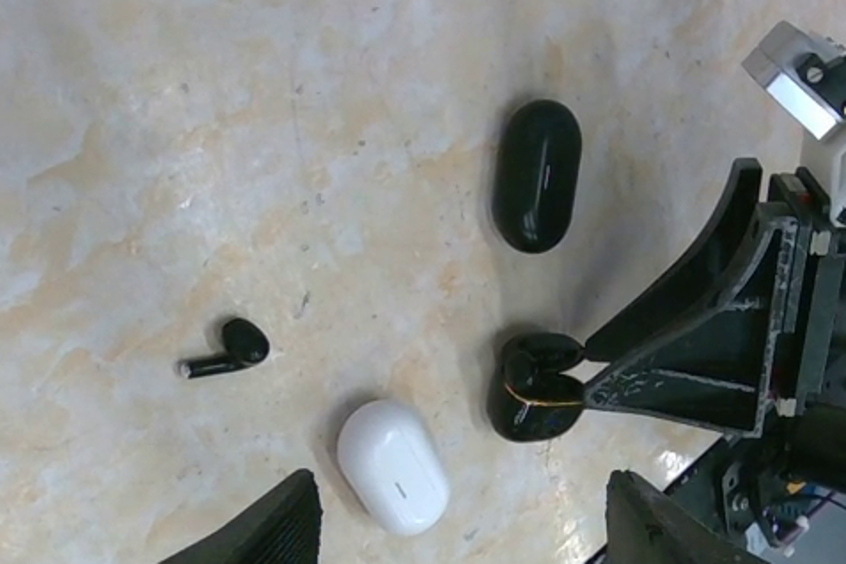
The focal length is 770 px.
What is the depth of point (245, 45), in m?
0.261
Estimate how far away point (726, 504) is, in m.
0.547
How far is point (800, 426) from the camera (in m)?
0.563
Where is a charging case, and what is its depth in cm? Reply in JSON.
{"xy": [387, 453], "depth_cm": 31.5}
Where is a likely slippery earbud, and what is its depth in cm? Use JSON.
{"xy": [245, 343], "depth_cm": 27.9}
